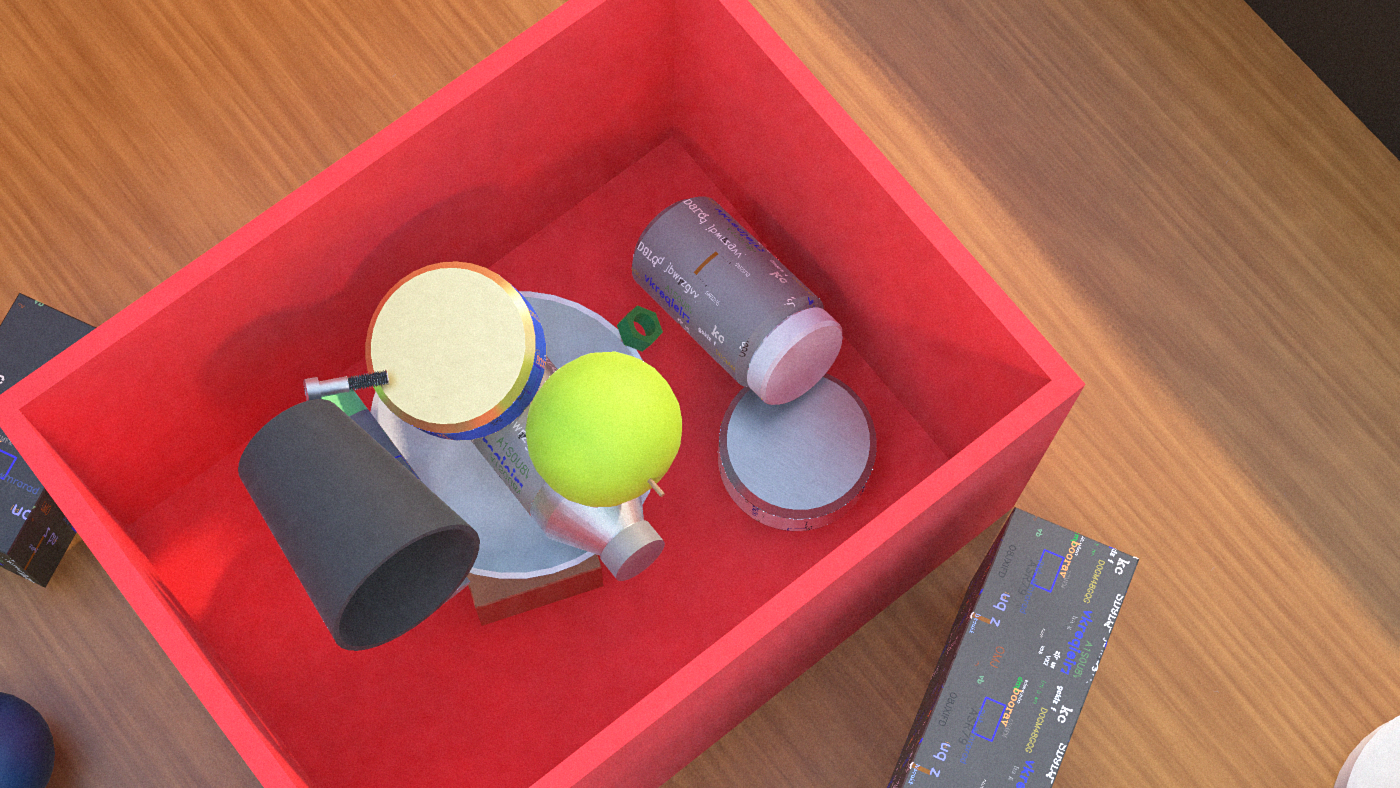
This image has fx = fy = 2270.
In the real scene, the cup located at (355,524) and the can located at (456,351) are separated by 12.2 centimetres, point to point.
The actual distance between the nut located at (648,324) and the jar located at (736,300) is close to 4.8 centimetres.
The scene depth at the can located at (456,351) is 110.1 centimetres.
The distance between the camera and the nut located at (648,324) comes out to 117.9 centimetres.
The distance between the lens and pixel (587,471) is 105.0 centimetres.
